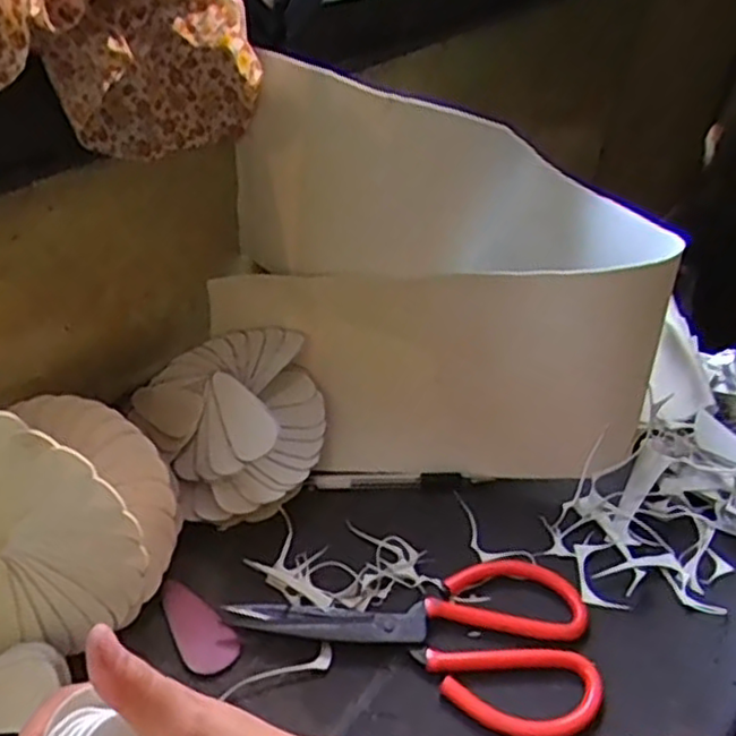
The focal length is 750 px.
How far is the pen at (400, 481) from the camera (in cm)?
51.9
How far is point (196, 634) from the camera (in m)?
0.427
